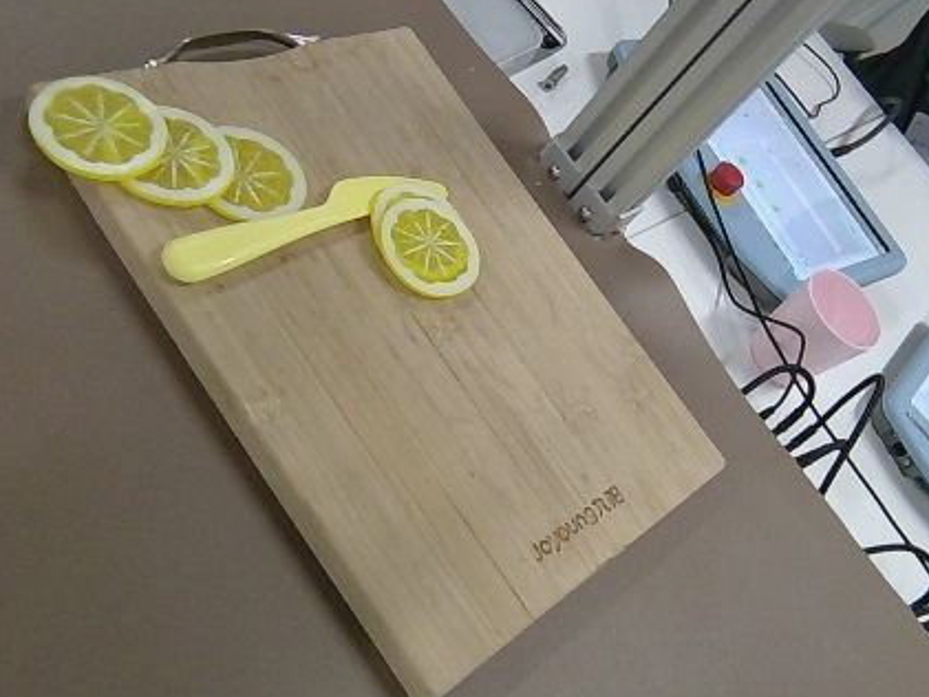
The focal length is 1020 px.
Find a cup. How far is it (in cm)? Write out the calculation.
Pixel: (837, 318)
Edge pixels: (753, 355), (867, 298)
Apparent size = sqrt((867 - 753)**2 + (355 - 298)**2) = 127 px
Physical size ~ 10.2 cm
Distance from the camera = focal length * physical size / apparent size = 1020 * 10.2 / 127 = 81.9 cm
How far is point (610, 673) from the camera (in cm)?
48.8
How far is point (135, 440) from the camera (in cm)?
42.3
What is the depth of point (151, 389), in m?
0.44
